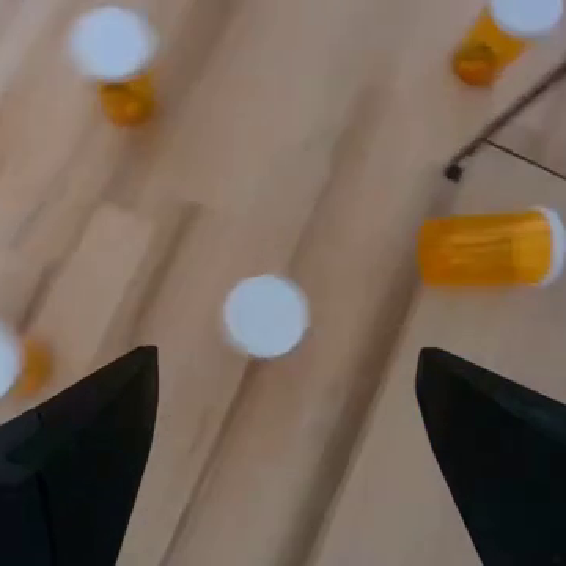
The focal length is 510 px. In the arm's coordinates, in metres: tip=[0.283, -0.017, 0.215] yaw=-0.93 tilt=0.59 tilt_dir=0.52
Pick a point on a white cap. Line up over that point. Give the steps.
White cap: at (113, 38)
Where the gripper would land: (239, 399)
Offset right in the picture ~ -0.080 m
Offset up in the picture ~ 0.203 m
Picture right, in the arm's axes = (cos(yaw), sin(yaw)) = (cos(-0.93), sin(-0.93)) = (0.598, -0.802)
Picture up, in the arm's axes = (-sin(yaw), cos(yaw)) = (0.802, 0.598)
Move = offset right * picture right + offset up * picture up = -0.080 * (0.598, -0.802) + 0.203 * (0.802, 0.598) = (0.115, 0.186) m
Goal = tip + move = (0.283, -0.017) + (0.115, 0.186) = (0.398, 0.169) m
Length of the move = sqrt(0.115**2 + 0.186**2) = 0.219 m
Already lined up (within 0.02 m)? 0.219 >= 0.02, so no
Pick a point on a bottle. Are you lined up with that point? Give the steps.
Bottle: at (516, 22)
Where the gripper would land: (239, 399)
Offset right in the picture ~ 0.168 m
Offset up in the picture ~ 0.230 m
Picture right, in the arm's axes = (cos(yaw), sin(yaw)) = (cos(-0.93), sin(-0.93)) = (0.598, -0.802)
Picture up, in the arm's axes = (-sin(yaw), cos(yaw)) = (0.802, 0.598)
Move = offset right * picture right + offset up * picture up = 0.168 * (0.598, -0.802) + 0.230 * (0.802, 0.598) = (0.285, 0.003) m
Goal = tip + move = (0.283, -0.017) + (0.285, 0.003) = (0.568, -0.014) m
Length of the move = sqrt(0.285**2 + 0.003**2) = 0.285 m
Lined up (within 0.02 m)? 0.285 >= 0.02, so no
